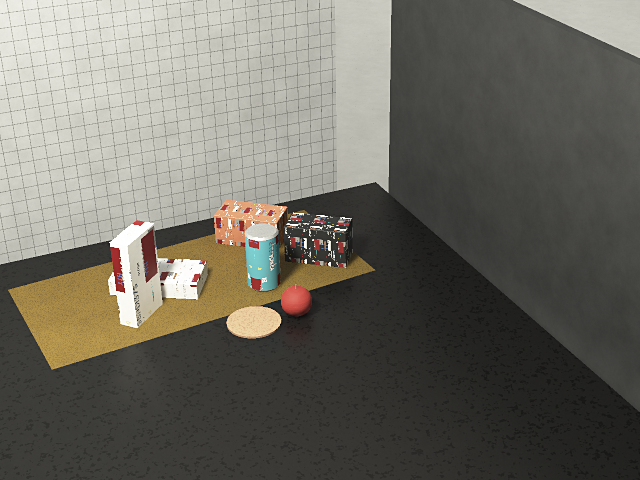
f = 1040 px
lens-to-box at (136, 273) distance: 191 centimeters.
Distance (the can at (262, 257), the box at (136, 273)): 25 centimeters.
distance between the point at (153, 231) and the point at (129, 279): 10 centimeters.
